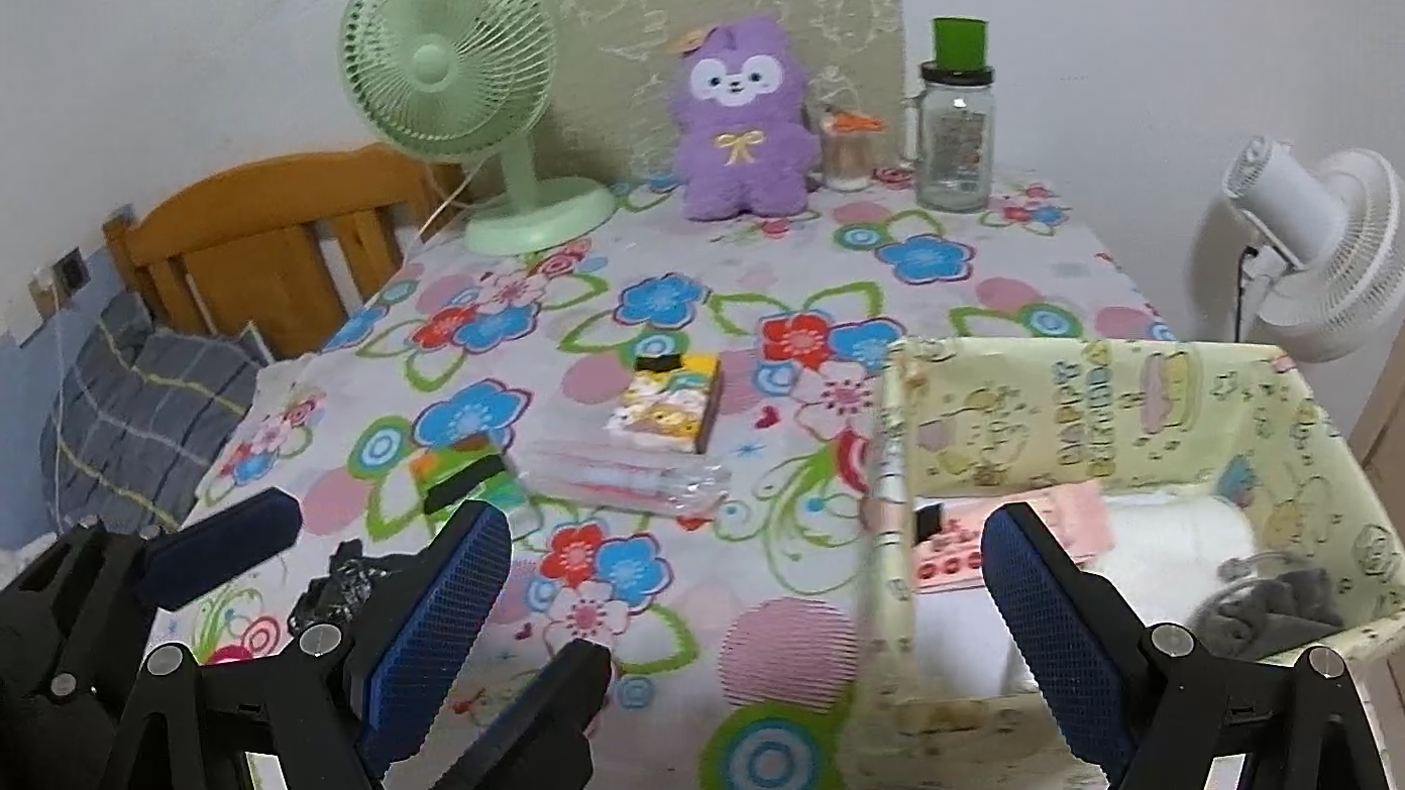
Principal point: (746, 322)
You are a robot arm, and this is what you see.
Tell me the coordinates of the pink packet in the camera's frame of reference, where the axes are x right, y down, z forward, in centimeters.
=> (8.6, 9.4, 24.1)
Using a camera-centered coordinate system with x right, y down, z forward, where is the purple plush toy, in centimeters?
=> (0.2, -17.7, 56.7)
